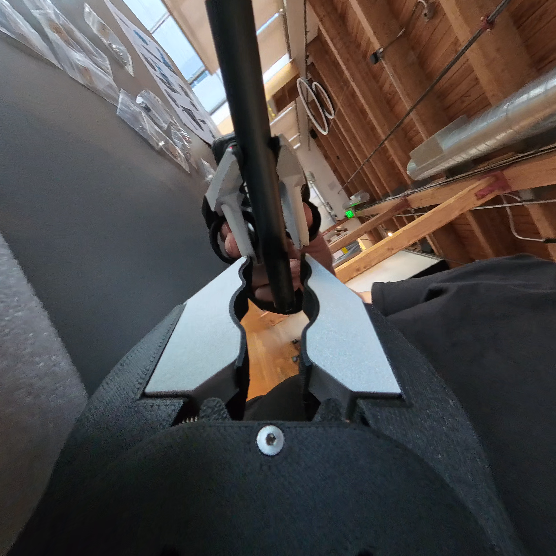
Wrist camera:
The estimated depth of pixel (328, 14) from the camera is four hundred twelve centimetres.
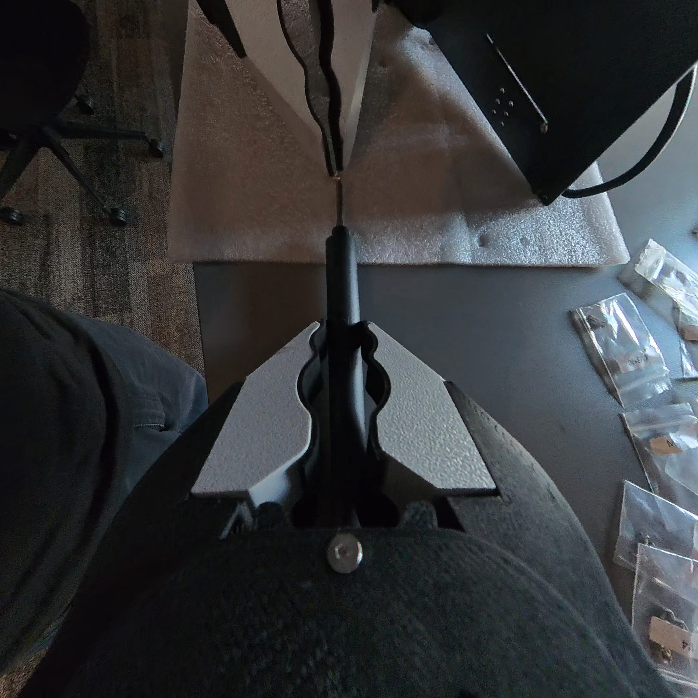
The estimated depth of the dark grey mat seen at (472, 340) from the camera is seventeen centimetres.
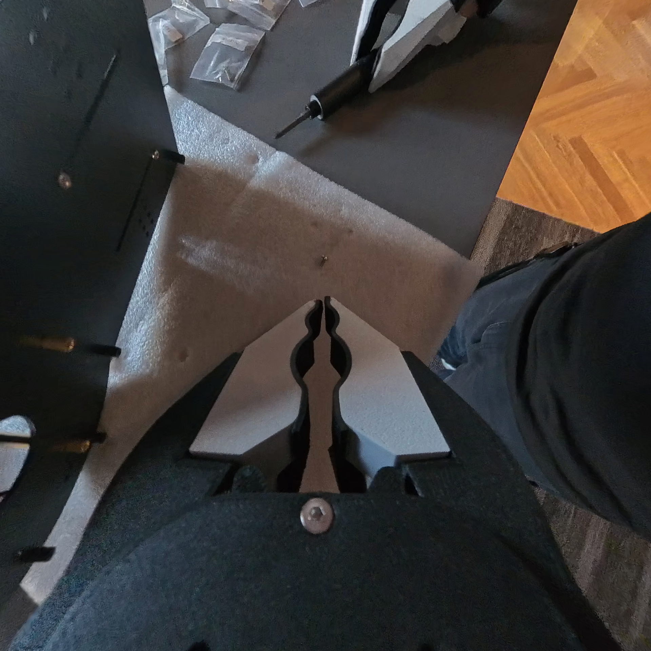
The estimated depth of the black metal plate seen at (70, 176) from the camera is ten centimetres.
